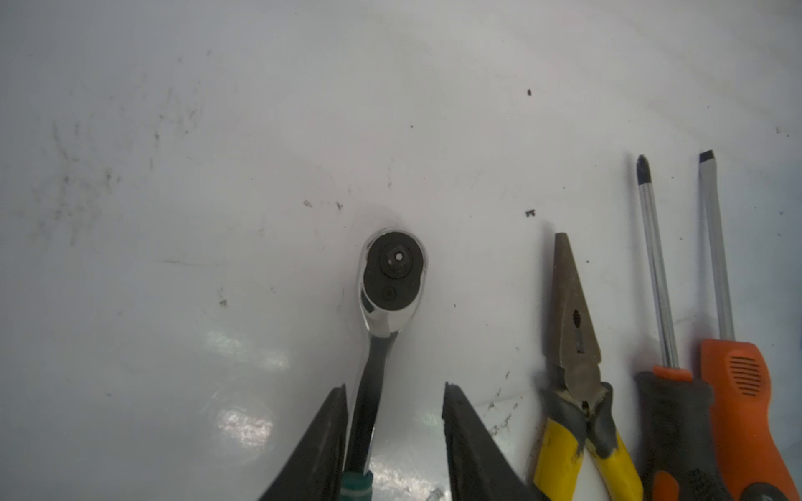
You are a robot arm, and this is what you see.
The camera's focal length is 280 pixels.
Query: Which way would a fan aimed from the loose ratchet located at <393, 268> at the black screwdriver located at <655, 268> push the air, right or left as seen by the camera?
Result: right
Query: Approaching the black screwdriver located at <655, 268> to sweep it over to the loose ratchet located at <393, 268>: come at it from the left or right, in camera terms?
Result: right
